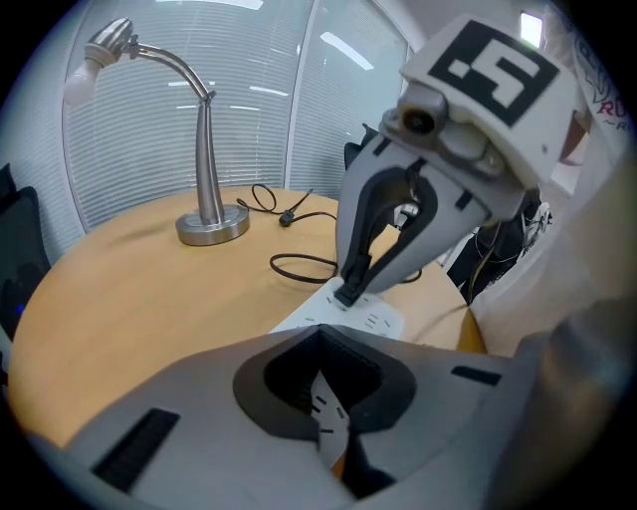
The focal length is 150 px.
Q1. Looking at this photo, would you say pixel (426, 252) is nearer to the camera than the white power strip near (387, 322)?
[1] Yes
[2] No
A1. [1] Yes

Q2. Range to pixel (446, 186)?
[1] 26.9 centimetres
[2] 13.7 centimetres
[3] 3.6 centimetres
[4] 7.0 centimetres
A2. [4] 7.0 centimetres

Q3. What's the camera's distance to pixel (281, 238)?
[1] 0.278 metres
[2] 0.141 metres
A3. [1] 0.278 metres

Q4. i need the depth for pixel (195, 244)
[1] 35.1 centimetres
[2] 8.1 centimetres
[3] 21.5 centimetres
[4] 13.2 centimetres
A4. [3] 21.5 centimetres

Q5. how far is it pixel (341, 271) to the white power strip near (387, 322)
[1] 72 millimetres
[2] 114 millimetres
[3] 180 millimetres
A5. [1] 72 millimetres

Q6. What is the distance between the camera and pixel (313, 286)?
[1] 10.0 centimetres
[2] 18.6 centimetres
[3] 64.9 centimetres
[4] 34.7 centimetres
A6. [2] 18.6 centimetres

